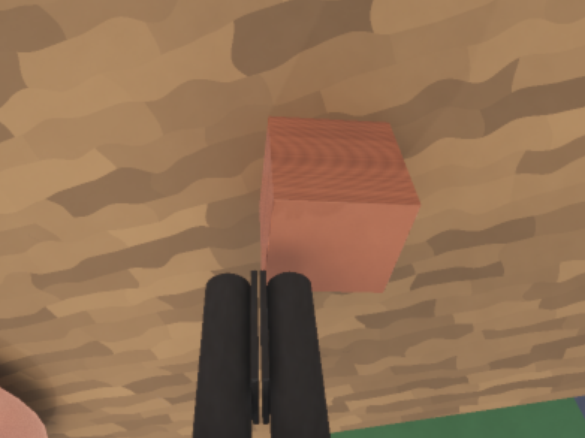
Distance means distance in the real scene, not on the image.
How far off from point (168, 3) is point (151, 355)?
8.55 inches

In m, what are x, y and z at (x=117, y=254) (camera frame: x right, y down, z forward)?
(-0.084, 0.017, 0.220)

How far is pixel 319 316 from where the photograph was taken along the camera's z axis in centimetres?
26.9

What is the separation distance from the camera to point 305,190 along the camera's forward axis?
0.145 metres

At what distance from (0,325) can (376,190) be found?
22.8cm

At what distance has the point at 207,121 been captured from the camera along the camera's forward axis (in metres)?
0.171

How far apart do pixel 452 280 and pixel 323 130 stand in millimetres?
128

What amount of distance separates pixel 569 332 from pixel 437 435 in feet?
1.457

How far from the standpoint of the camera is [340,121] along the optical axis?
174 mm

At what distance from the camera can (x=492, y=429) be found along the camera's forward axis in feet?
2.181

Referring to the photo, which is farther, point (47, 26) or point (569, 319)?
point (569, 319)

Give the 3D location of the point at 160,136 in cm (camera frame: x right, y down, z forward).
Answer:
(-5.0, -3.1, 17.4)

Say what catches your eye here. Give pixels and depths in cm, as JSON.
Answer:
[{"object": "cube", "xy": [334, 202], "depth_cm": 14.3}]

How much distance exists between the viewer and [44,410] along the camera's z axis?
0.336 meters

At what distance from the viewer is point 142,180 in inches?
7.43

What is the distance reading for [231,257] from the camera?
0.747 feet
